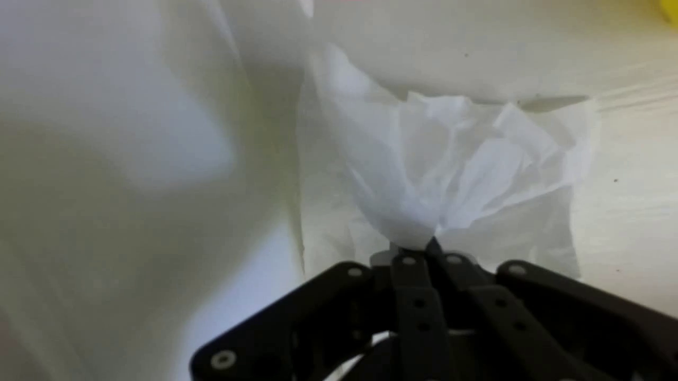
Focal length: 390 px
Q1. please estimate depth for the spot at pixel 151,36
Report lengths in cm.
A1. 16.8

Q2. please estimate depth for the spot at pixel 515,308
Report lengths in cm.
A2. 9.5

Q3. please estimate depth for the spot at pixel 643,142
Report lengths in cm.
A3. 15.5

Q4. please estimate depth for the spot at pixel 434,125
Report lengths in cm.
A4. 15.9

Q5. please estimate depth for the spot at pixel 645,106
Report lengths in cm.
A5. 15.0

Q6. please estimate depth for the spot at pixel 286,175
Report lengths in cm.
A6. 21.0

